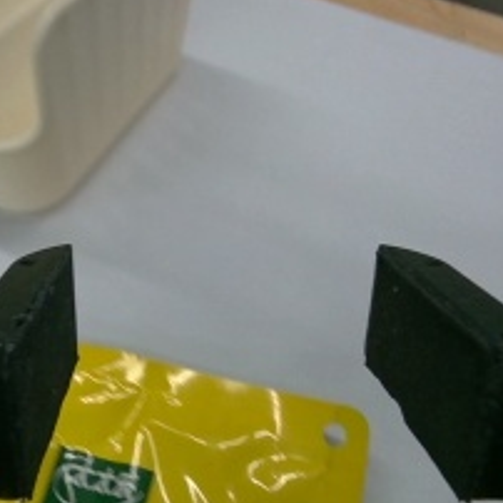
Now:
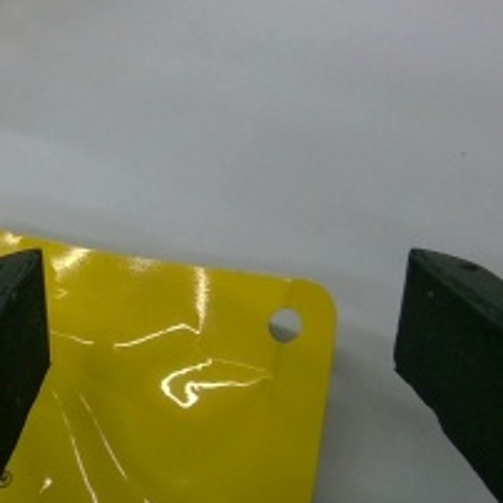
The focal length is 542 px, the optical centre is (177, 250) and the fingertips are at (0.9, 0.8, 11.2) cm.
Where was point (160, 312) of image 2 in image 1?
[248, 420]
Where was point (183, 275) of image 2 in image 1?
[261, 394]
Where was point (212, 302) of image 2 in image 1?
[283, 415]
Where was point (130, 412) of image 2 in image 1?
[235, 494]
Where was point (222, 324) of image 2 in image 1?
[291, 431]
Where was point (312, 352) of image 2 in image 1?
[354, 456]
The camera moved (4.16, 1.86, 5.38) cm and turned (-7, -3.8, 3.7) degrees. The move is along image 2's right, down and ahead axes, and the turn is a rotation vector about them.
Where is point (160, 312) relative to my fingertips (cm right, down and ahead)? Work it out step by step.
Same point in image 1: (248, 420)
Lens distortion: small
Corrected for the turn = (248, 420) rotated by (7, 3.8, -3.7) degrees = (291, 345)
Parallax in x = 291 - 160 = 131 px
Pixels from centre = 291 - 177 = 114 px
Depth = (focal length * move right - pixels from centre * move ahead) / parallax = (542 * 4.16 - 114 * 5.38) / 131 = (2254.72 - 613.32) / 131 = 1641.4 / 131 = 12.5 cm
Right of the camera = (x - centre x) * depth / focal length = (160 - 177) * 12.5 / 542 = -0.4 cm
Down from the camera = (y - centre y) * depth / focal length = (312 - 250) * 12.5 / 542 = 1.4 cm
Offset = (right, down, depth) - fingertips = (-0.4, 1.4, 12.5) - (0.9, 0.8, 11.2) = (-1.3, 0.6, 1.3) cm
If I closed now, would that point be between the fingertips? maybe
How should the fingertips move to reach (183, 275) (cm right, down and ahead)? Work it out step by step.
Same point in image 1: (261, 394)
Lens distortion: small
Corrected for the turn = (261, 394) rotated by (7, 3.8, -3.7) degrees = (303, 320)
Parallax in x = 303 - 183 = 120 px
Pixels from centre = 303 - 177 = 126 px
Depth = (focal length * move right - pixels from centre * move ahead) / parallax = (542 * 4.16 - 126 * 5.38) / 120 = (2254.72 - 677.88) / 120 = 1576.84 / 120 = 13.1 cm
Right of the camera = (x - centre x) * depth / focal length = (183 - 177) * 13.1 / 542 = 0.1 cm
Down from the camera = (y - centre y) * depth / focal length = (275 - 250) * 13.1 / 542 = 0.6 cm
Offset = (right, down, depth) - fingertips = (0.1, 0.6, 13.1) - (0.9, 0.8, 11.2) = (-0.8, -0.2, 1.9) cm
If I closed now, would that point be between the fingertips? no
